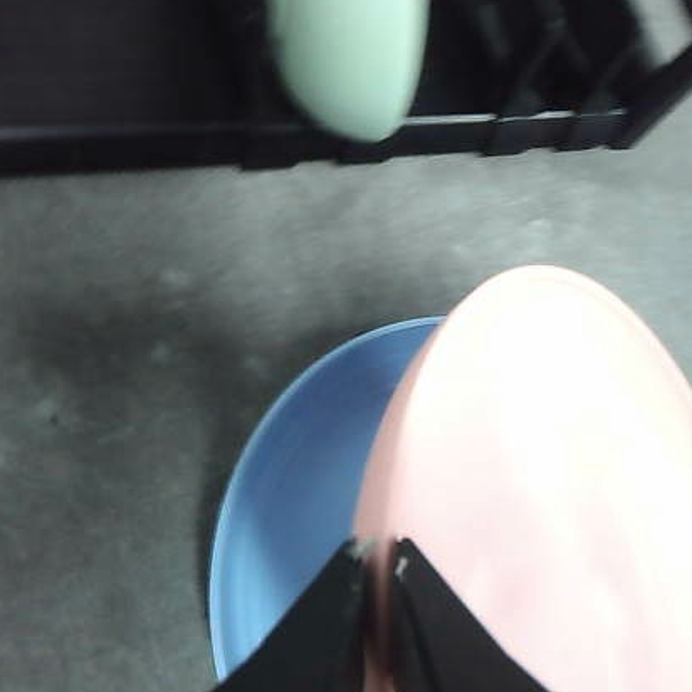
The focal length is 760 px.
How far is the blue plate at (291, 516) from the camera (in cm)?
24.9
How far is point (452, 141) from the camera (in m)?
0.352
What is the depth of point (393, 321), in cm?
31.9
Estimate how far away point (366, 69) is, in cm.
22.4
